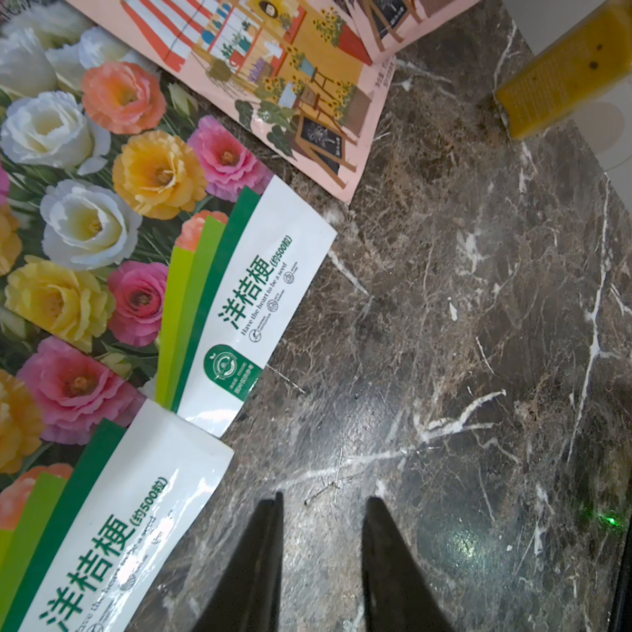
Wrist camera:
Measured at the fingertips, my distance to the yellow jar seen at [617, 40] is 29.2 cm.
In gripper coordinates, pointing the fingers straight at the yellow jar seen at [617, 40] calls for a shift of 17.6 cm to the right and 12.9 cm up.
